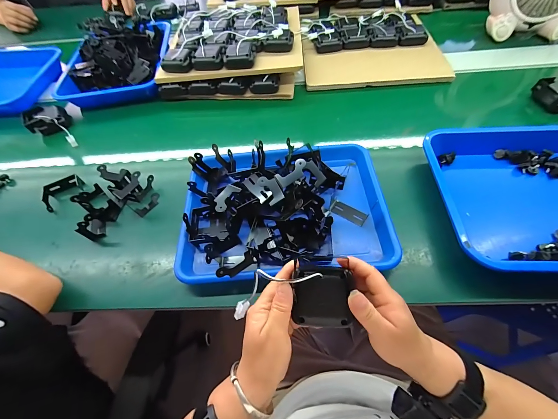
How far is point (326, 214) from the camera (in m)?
0.374
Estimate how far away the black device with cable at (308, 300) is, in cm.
28.8
